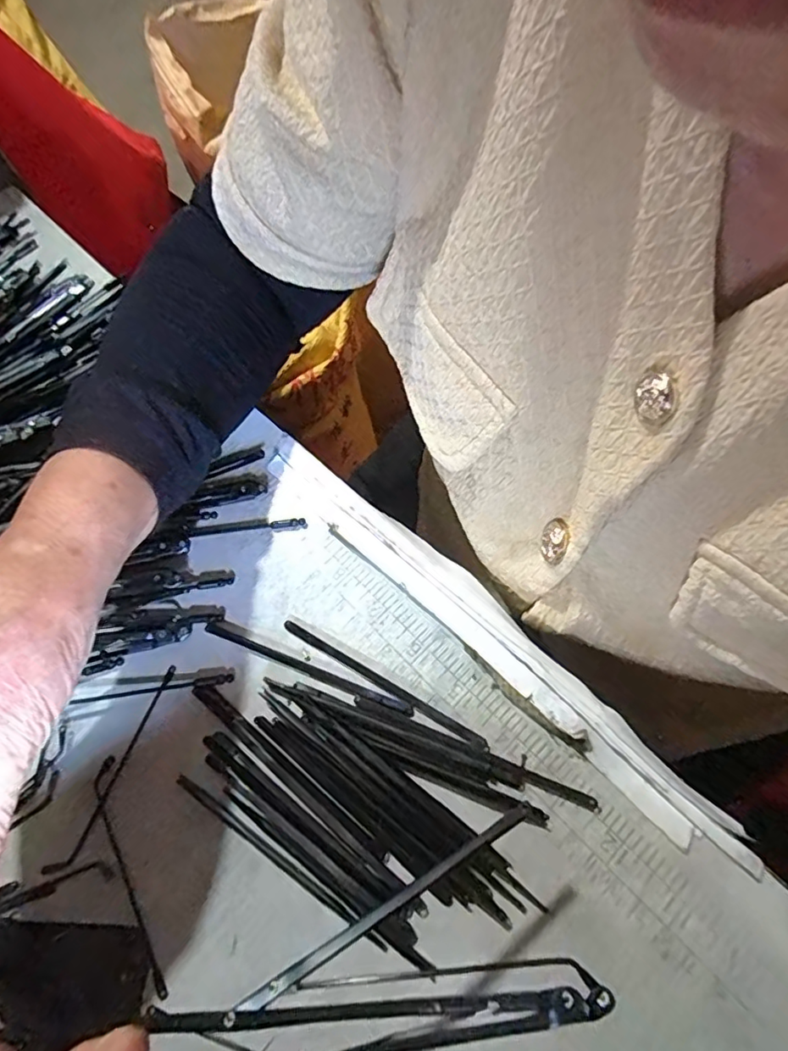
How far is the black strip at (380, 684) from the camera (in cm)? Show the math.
Opposite edges: (285, 622), (489, 749)
Actual size: about 10.2 cm
Apparent size = sqrt((489 - 285)^2 + (749 - 622)^2) = 240 px
Focal length: about 570 px
Depth = focal length * actual size / apparent size = 570 * 10.2 / 240 = 24.2 cm
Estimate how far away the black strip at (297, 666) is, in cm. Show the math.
Opposite edges: (209, 622), (413, 713)
Actual size: about 9.7 cm
Apparent size = sqrt((413 - 209)^2 + (713 - 622)^2) = 223 px
Depth = focal length * actual size / apparent size = 570 * 9.7 / 223 = 24.8 cm
